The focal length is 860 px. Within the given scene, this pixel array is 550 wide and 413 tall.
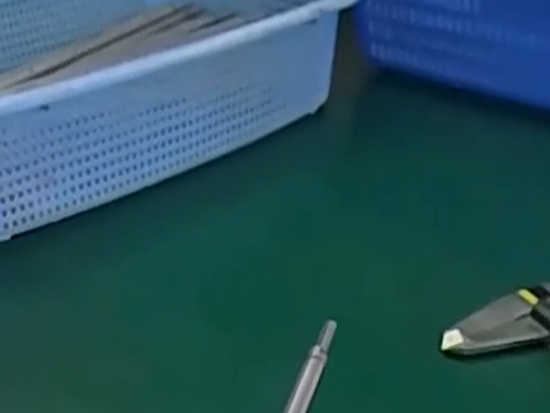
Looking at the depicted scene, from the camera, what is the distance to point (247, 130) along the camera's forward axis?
1.762ft

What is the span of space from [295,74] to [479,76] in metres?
0.14

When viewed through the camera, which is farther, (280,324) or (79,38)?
(79,38)

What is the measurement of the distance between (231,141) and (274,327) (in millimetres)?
122

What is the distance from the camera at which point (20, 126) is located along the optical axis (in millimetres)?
409

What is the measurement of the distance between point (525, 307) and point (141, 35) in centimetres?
33.6

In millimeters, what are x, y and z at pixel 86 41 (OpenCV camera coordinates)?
(-131, -115, 588)

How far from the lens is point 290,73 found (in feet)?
1.74

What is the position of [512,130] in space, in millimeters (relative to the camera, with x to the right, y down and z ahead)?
(154, -49, 565)

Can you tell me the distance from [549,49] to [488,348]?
243 mm

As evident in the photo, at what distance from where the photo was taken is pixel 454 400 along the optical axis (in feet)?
1.18

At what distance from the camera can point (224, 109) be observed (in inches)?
19.59

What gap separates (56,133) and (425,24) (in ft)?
0.90

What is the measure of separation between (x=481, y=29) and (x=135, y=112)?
23.8cm

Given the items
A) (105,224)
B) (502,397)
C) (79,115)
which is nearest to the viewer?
(502,397)

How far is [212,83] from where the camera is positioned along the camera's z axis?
0.48 metres

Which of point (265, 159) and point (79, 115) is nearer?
point (79, 115)

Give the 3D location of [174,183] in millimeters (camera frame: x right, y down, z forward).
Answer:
(-60, -14, 513)

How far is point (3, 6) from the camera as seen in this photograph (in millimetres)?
558

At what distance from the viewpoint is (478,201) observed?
1.950 ft

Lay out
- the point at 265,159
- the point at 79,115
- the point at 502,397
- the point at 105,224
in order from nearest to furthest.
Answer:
the point at 502,397 < the point at 79,115 < the point at 105,224 < the point at 265,159

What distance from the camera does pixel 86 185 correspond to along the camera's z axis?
1.517 ft

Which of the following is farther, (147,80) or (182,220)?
(182,220)
